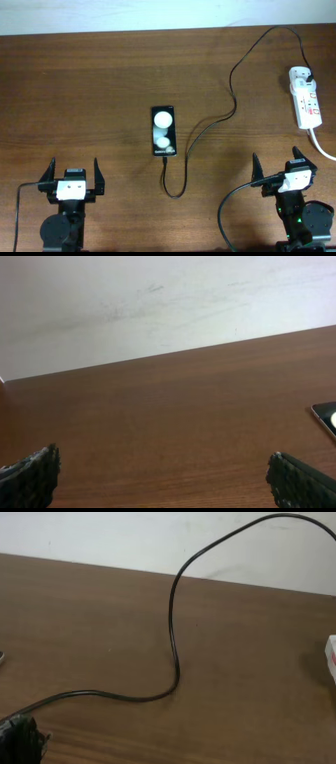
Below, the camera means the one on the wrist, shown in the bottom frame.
Operator: The charger at 172,630, left of the hand or right of it?
Robot: left
Operator: In the direction the gripper is pointing, how far off is the charger at 172,630? Roughly is fine.
Robot: about 33 cm
